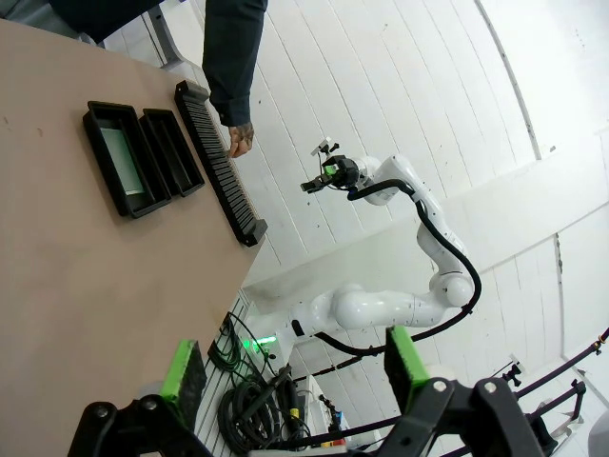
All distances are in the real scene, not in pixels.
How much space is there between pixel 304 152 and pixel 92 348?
1.853m

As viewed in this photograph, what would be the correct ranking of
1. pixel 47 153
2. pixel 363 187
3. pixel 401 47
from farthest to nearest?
pixel 401 47, pixel 363 187, pixel 47 153

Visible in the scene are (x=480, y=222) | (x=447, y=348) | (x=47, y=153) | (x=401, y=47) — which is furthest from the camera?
(x=447, y=348)

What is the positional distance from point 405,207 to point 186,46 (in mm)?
1535

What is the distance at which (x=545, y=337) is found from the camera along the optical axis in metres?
2.232

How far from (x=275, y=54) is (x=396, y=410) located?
279.4 centimetres

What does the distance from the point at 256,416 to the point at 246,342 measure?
23.8cm

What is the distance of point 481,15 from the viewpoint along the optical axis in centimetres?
169.4

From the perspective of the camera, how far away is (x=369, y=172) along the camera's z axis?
1035 millimetres

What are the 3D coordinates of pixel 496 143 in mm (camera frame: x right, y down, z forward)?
(1235, -574, 1915)

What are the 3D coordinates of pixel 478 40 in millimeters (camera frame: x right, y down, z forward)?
(1111, -1223, 1749)

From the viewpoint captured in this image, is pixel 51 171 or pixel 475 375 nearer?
pixel 51 171

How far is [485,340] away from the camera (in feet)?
7.481

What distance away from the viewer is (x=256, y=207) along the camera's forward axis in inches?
84.38

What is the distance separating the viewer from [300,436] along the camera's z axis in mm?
947

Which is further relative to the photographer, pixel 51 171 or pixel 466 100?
pixel 466 100

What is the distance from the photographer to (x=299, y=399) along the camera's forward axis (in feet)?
3.728

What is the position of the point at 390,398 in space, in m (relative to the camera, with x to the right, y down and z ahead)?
(0.699, 1.325, 2.482)

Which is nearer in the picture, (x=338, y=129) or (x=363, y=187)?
(x=363, y=187)

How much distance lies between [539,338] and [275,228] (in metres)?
2.270

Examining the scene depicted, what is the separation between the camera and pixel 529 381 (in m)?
2.288

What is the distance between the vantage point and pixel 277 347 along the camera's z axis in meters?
1.035

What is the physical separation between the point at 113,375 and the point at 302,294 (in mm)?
1905
